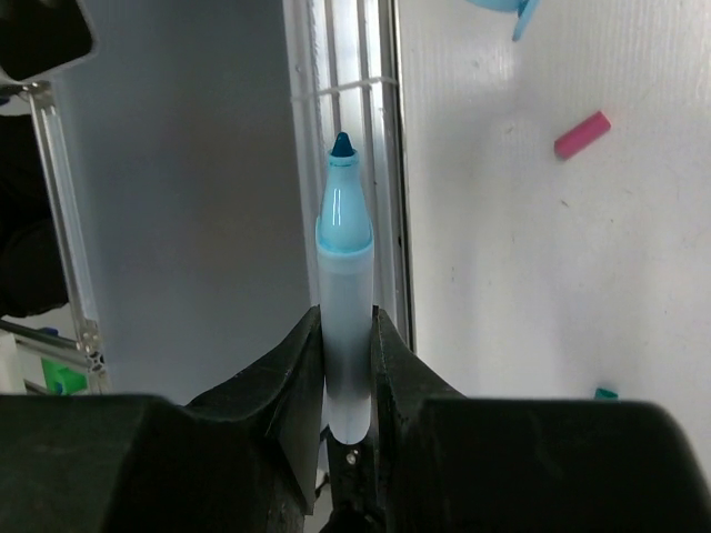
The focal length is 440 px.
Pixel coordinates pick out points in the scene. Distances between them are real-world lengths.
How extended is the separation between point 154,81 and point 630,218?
472 mm

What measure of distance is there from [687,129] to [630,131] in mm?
27

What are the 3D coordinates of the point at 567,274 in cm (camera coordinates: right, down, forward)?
(13.3, 0.7, 28.5)

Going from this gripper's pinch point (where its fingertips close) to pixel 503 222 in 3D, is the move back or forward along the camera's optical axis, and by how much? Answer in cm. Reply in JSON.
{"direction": "forward", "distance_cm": 15.1}

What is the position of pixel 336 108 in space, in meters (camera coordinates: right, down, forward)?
(-0.023, -0.127, 0.354)

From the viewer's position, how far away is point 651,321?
10.37 inches

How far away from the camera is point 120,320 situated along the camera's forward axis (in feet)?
2.001

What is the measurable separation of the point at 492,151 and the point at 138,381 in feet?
1.890

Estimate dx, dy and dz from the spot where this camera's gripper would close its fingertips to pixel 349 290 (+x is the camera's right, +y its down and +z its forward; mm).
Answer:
(2, -12, -41)

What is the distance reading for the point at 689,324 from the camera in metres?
0.253

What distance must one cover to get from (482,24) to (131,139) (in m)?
0.422

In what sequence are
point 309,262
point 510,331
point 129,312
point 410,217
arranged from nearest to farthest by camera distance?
point 510,331 < point 410,217 < point 309,262 < point 129,312

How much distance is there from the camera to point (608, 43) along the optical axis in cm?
24.8

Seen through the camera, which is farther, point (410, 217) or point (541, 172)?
point (410, 217)

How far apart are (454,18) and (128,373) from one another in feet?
2.027

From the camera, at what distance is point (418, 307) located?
0.349 metres

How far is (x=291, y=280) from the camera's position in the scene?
16.50 inches

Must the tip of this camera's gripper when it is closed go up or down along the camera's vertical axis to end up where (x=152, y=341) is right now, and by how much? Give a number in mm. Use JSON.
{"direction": "down", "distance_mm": 84}

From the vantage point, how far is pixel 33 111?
617mm

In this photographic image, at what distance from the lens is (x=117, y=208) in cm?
55.9

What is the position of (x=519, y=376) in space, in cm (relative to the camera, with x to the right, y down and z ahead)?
(11.3, 8.2, 31.5)

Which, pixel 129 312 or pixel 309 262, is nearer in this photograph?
pixel 309 262

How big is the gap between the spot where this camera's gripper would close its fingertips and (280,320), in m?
0.300

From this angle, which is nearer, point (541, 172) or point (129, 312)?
point (541, 172)

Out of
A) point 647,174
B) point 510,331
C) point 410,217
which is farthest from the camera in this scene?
point 410,217

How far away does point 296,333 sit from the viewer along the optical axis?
0.378 ft

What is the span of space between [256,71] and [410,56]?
0.155 m
